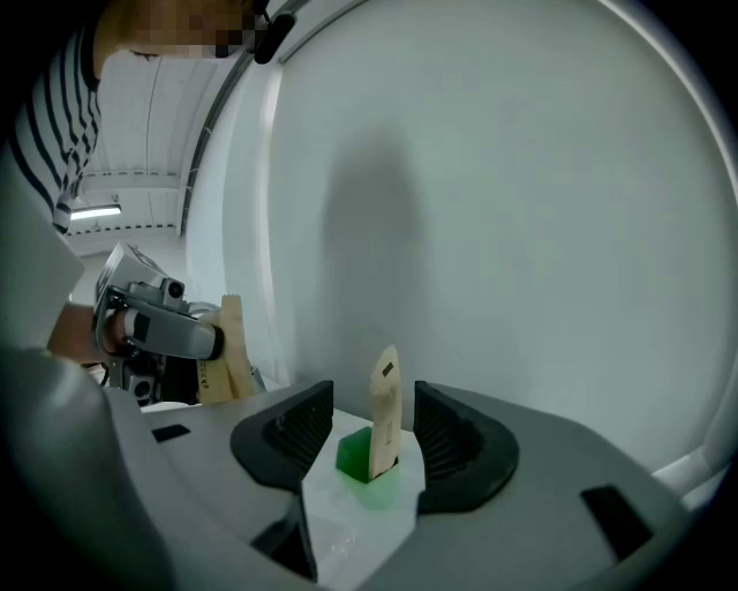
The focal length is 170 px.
A string stretched from the point at column 442, row 294 to the point at column 416, row 155 would measure twenty-six centimetres.
Seen from the camera, the point at column 466, row 259 lies at a depth of twenty-five centimetres.
In the comparison between the point at column 406, row 371 and the point at column 442, row 294, the closer to the camera is the point at column 442, row 294.
The depth at the point at column 416, row 155 is twenty-seven centimetres.
Between the point at column 413, row 321 and the point at column 260, row 161, the one lying at greater depth is the point at column 260, row 161.
